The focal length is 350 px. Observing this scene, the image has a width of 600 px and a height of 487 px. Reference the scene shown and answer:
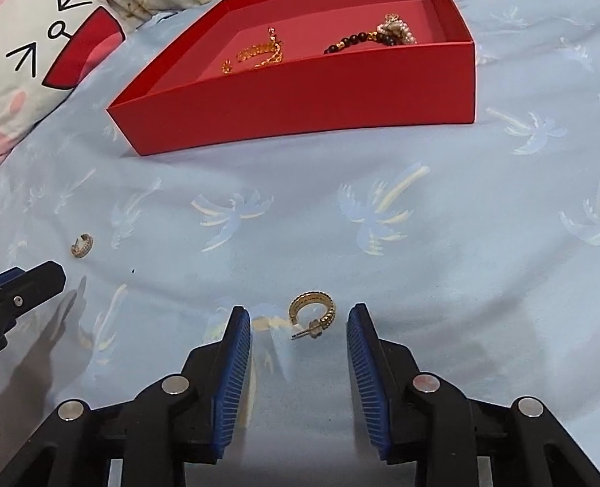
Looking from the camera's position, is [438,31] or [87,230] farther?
[438,31]

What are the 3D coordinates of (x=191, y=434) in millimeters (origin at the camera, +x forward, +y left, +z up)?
(68, 24, -42)

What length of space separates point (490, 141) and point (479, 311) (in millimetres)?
97

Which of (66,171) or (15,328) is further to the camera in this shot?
(66,171)

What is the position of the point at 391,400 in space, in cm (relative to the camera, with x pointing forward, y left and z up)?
(7.6, -2.1, -3.7)

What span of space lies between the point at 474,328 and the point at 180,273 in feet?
0.441

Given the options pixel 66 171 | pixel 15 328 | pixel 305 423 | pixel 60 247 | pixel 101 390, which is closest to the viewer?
pixel 305 423

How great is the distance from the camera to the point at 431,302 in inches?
4.91

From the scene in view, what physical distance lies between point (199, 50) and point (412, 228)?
0.296m

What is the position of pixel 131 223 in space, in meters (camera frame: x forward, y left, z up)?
(0.207, 0.107, 0.012)

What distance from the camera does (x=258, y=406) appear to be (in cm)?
12.0

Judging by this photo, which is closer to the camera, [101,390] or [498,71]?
[101,390]

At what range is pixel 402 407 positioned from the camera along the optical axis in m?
0.074

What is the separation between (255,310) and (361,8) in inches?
13.29

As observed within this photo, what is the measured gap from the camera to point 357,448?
101mm

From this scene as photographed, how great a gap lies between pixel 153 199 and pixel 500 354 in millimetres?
207

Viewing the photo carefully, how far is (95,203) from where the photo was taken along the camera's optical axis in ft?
0.779

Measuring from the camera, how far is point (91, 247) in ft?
0.679

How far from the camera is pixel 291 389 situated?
12.0 centimetres

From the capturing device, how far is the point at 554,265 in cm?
11.3

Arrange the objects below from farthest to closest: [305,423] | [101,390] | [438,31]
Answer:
[438,31]
[101,390]
[305,423]

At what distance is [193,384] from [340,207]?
0.108m

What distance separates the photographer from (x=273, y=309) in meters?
0.142
